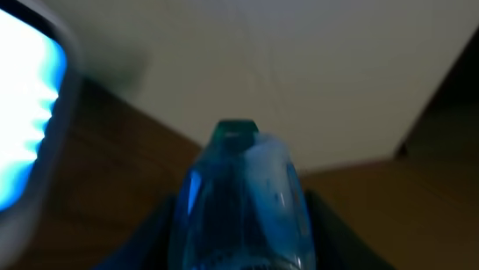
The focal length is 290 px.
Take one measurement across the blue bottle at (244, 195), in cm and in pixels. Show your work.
True span ≈ 3.5 cm
Edges: (179, 195), (302, 195)
Span in the image = 302 − 179 = 123 px
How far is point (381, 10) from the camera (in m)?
0.212
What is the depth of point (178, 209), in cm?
7.6
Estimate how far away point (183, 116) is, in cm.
31.0
